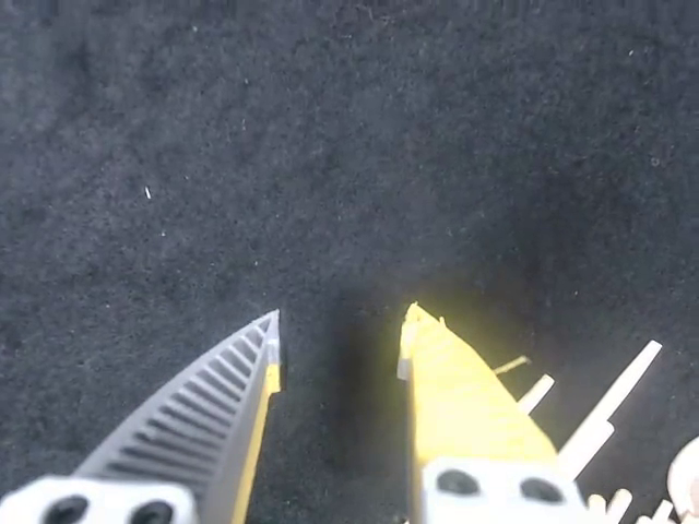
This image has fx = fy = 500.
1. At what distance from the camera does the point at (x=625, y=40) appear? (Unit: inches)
6.0 inches
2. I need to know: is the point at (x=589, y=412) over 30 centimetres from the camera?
No
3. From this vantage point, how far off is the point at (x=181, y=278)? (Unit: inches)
6.0 inches
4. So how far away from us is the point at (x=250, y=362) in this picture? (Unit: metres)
0.109 metres
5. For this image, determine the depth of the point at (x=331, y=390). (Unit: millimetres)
167 millimetres
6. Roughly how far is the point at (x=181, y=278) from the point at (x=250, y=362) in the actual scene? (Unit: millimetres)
54 millimetres
